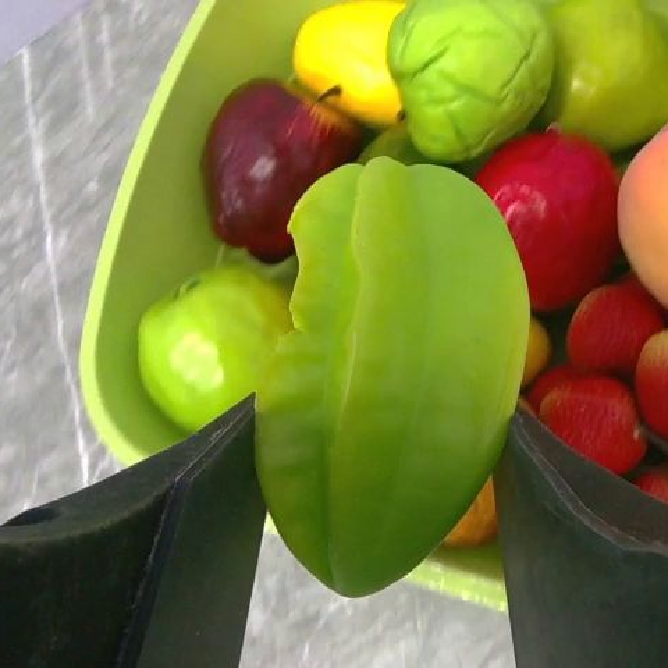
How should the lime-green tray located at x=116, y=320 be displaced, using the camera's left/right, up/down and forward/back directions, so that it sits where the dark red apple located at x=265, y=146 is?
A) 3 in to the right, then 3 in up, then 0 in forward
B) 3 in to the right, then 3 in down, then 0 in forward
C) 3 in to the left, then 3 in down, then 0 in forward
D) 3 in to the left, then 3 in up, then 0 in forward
A
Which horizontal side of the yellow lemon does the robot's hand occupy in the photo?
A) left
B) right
B
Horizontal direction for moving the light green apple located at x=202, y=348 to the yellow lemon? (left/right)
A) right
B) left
A
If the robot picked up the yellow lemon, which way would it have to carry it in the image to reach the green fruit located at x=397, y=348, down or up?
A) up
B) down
B
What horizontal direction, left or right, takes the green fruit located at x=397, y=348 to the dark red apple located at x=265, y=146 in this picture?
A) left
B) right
A
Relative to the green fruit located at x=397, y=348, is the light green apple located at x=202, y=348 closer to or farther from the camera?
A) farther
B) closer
A
